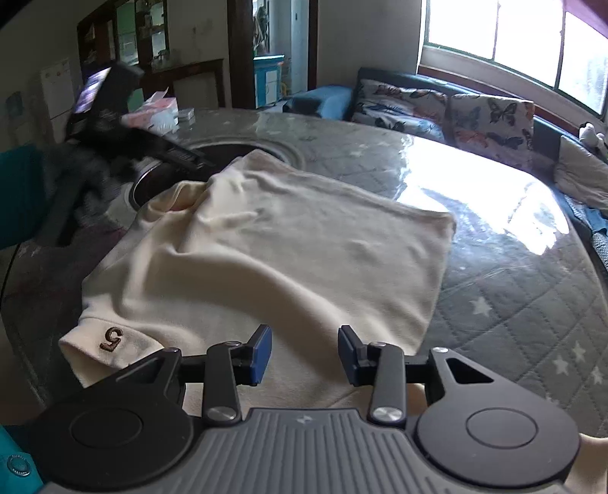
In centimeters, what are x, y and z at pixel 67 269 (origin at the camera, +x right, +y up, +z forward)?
(-26.9, -0.7, 23.7)

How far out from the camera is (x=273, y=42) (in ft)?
10.968

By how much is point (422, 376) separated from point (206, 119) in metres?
0.723

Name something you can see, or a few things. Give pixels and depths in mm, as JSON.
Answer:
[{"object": "cream shirt", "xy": [288, 243], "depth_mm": 260}, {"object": "cuff", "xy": [110, 342], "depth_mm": 163}, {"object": "round table", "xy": [493, 304], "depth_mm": 212}]

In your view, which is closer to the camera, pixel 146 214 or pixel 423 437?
pixel 423 437

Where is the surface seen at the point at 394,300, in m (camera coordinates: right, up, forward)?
(0.070, -0.028, 0.210)

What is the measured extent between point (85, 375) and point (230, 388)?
0.160 metres

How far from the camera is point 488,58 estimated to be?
5.480ft

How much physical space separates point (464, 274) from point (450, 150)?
1.246 ft

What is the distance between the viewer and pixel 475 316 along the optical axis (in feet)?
0.671

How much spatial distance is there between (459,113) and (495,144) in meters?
0.313

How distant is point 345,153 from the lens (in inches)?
17.21

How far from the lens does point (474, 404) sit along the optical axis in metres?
0.053

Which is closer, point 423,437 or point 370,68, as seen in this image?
point 423,437

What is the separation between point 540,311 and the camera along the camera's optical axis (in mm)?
203

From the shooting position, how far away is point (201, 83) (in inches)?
85.68

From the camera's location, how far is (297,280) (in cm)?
22.6

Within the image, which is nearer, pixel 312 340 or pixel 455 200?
pixel 312 340
